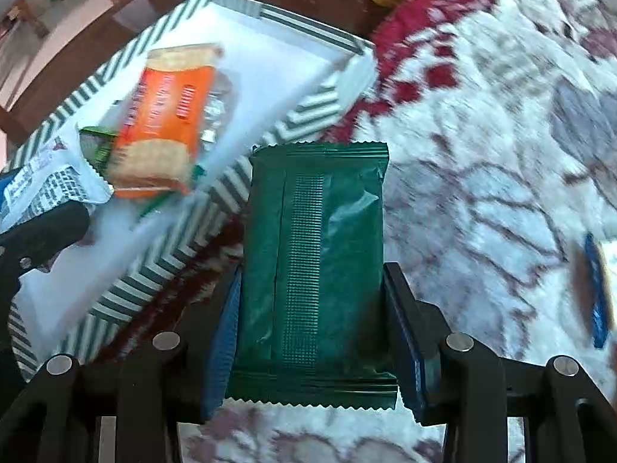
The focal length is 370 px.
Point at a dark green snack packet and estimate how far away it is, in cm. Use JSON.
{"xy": [313, 343], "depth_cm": 10.3}
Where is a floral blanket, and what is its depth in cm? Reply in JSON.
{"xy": [549, 59], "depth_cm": 26.2}
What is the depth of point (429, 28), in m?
0.309
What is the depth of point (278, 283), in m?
0.111
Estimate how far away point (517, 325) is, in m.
0.166
